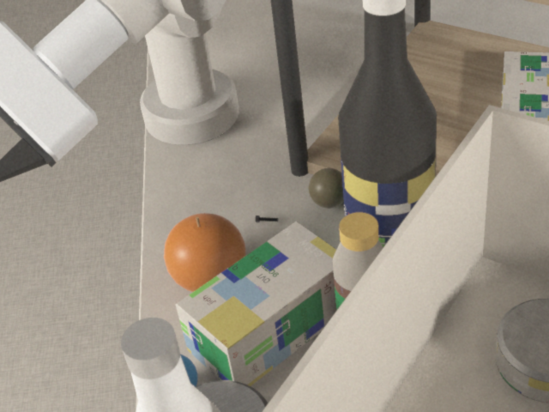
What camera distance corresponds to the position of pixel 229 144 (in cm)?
100.1

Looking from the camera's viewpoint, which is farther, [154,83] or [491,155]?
[154,83]

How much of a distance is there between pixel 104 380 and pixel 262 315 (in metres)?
0.984

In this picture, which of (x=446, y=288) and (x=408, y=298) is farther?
(x=446, y=288)

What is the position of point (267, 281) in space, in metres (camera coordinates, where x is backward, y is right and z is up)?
(-0.761, -0.006, -0.062)

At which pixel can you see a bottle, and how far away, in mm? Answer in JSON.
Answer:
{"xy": [386, 125], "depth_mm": 672}

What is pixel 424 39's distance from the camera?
3.562ft

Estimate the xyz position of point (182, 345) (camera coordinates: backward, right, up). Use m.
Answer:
(-0.800, -0.080, -0.121)

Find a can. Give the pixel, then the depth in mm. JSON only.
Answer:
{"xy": [547, 350], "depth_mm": 707}

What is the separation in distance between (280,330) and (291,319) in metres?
0.012

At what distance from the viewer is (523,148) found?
73.0 centimetres

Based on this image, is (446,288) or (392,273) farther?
(446,288)

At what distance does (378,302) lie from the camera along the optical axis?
0.633 meters

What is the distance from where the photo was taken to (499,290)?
803 millimetres

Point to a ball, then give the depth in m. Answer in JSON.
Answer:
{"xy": [327, 188], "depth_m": 0.881}

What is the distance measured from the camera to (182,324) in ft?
2.516

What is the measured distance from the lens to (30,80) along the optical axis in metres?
0.773

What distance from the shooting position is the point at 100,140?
217.2 centimetres

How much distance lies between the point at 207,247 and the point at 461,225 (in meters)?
0.219

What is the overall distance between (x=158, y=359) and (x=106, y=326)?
1.276 metres

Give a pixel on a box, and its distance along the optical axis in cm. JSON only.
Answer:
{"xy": [262, 306], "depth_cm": 74.1}
